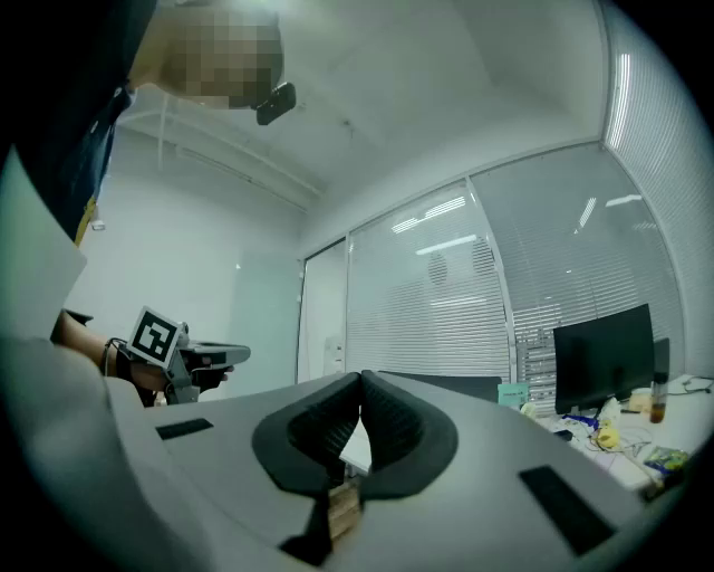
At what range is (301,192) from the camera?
9.765 ft

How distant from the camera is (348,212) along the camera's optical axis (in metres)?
2.172

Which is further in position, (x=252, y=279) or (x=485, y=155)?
(x=252, y=279)

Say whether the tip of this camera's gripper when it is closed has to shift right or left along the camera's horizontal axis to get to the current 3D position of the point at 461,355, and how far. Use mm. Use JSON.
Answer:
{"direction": "right", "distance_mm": 671}

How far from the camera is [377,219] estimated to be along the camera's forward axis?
1766mm

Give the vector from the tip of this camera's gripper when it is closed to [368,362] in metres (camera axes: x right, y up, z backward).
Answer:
(0.100, -0.621, -1.344)

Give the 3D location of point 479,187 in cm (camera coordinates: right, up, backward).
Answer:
(94.5, 78.9, -104.1)

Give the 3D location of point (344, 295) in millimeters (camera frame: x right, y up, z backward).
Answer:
(-159, -85, -1868)

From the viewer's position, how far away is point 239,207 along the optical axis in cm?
226.2

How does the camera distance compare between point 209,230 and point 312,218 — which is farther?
point 312,218

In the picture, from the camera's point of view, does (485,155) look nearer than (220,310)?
Yes

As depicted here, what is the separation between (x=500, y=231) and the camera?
2.971 ft

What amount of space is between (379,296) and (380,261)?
0.345 metres

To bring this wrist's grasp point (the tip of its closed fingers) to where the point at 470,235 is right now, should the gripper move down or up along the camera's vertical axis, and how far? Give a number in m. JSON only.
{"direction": "up", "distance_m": 0.435}

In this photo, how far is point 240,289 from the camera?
2.189 metres

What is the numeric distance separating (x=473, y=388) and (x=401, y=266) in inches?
41.74

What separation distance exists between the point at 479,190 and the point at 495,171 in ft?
0.755

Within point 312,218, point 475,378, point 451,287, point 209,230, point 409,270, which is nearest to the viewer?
point 475,378

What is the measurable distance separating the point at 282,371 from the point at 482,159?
3.597 metres

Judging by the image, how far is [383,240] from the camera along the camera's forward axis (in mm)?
1659

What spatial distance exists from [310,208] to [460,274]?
3.072 meters

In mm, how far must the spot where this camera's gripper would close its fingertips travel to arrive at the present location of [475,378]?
1092

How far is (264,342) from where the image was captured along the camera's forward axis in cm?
232.8

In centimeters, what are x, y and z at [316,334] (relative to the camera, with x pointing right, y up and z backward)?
(-57.9, -64.2, -223.9)

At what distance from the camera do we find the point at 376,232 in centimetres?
175.2

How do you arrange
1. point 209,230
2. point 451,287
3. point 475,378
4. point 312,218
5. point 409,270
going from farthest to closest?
1. point 312,218
2. point 209,230
3. point 409,270
4. point 451,287
5. point 475,378

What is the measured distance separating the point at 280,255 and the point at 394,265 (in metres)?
2.127
